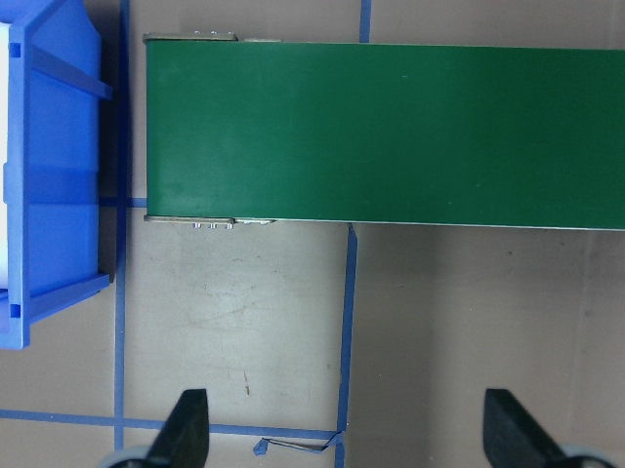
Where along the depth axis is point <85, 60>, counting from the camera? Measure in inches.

Approx. 16.4 inches.

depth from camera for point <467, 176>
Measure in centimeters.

Approx. 39.0 centimeters.

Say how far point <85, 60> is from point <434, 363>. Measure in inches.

Approx. 17.8 inches.

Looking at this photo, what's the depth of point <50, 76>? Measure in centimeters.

Approx. 35.4 centimeters.

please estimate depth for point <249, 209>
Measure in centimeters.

Approx. 39.5 centimeters.

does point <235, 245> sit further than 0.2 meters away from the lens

Yes.

